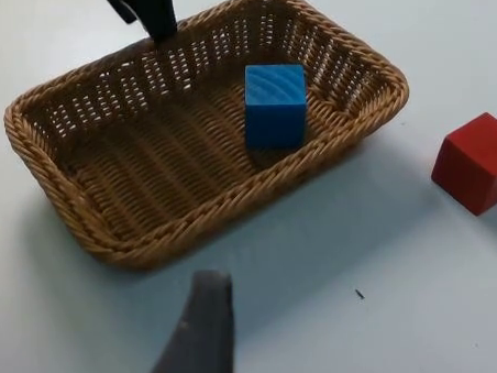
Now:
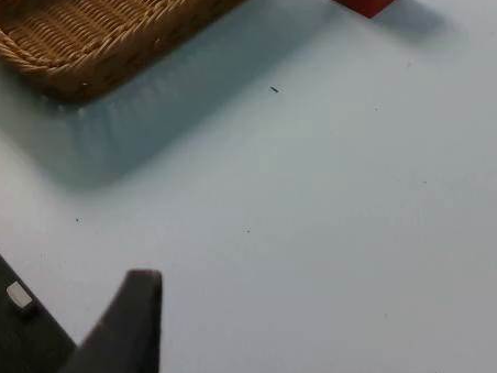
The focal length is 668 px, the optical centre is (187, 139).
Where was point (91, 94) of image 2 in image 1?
[155, 264]
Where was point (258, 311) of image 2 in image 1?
out of view
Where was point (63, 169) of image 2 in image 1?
[112, 359]
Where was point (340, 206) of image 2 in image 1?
out of view
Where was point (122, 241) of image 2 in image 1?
out of view
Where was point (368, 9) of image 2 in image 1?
[477, 207]
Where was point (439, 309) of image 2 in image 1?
out of view
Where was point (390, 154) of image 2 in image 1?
out of view
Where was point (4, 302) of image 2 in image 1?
hidden
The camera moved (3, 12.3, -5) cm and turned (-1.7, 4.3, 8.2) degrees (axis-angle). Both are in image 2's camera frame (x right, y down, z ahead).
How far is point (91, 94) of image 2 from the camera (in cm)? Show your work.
Match in image 1: (155, 264)
Lens distortion: small
With the camera's turn undone = (155, 264) rotated by (1.7, -4.3, -8.2) degrees = (122, 251)
Parallax in y = 251 - 94 = 157 px
Pixels from centre = 251 - 139 = 112 px
Depth = (focal length * move down - pixels from centre * move ahead) / parallax = (668 * 12.3 - 112 * (-5)) / 157 = (8216.4 - (-560)) / 157 = 8776.4 / 157 = 55.9 cm
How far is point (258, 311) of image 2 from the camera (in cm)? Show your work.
Match in image 1: out of view, so can't triangulate
Depth by eye ~ 42.0 cm
